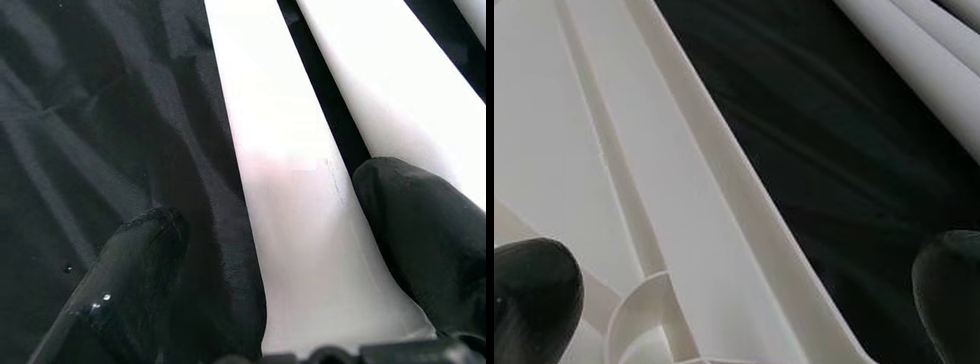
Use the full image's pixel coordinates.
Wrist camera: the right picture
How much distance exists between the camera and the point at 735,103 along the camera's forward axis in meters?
0.319

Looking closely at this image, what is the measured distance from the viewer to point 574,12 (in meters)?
0.324

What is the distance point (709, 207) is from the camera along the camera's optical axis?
0.229 m

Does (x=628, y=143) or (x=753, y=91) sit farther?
(x=753, y=91)

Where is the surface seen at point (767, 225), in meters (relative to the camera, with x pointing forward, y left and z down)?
(0.219, -0.012, 0.017)

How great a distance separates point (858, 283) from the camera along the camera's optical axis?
23.8 centimetres

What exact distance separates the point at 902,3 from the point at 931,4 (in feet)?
0.064

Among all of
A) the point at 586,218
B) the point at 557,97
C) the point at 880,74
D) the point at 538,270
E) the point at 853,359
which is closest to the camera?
the point at 538,270

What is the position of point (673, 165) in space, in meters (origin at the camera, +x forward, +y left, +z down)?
(0.244, 0.028, -0.007)

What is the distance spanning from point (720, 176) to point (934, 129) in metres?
0.160

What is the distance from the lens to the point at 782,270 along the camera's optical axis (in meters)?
0.208

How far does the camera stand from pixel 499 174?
9.36 inches

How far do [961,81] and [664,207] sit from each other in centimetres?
20.6

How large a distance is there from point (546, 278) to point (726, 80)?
26.4 cm

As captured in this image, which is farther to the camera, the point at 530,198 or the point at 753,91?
the point at 753,91

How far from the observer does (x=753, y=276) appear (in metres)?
0.206

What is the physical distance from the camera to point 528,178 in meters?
0.238

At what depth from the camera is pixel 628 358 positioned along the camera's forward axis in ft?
0.581

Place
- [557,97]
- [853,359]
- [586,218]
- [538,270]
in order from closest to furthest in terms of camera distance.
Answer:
[538,270]
[853,359]
[586,218]
[557,97]

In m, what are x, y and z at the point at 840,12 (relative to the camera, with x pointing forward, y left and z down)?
(0.440, -0.079, -0.129)

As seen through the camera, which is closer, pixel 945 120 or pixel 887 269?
pixel 887 269

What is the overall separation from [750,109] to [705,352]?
0.559ft

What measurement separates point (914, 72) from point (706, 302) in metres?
0.226
